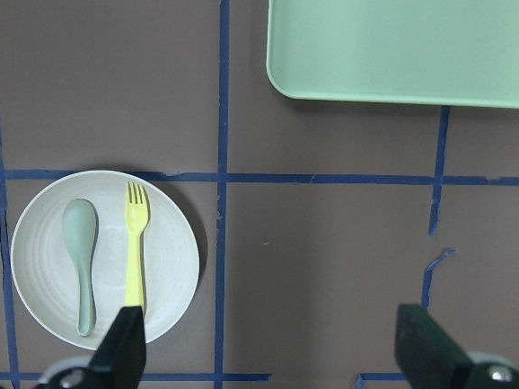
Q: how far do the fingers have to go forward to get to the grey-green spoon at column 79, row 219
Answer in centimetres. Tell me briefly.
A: 29.2 centimetres.
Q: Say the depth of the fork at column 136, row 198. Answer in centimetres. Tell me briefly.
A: It's roughly 45.4 centimetres from the lens.
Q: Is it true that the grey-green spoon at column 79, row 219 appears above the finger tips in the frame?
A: Yes.
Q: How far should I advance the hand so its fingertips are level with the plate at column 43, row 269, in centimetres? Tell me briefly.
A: About 29.0 centimetres, forward only.
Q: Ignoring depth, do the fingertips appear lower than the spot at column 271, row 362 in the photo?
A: No.
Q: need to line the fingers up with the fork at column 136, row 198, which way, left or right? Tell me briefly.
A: Left for the fork at column 136, row 198.
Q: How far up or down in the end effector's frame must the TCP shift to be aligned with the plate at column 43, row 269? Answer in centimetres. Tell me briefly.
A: Go 8.5 centimetres down.
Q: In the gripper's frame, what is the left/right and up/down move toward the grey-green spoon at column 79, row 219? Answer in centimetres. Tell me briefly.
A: Go 19.1 centimetres left and 2.9 centimetres down.
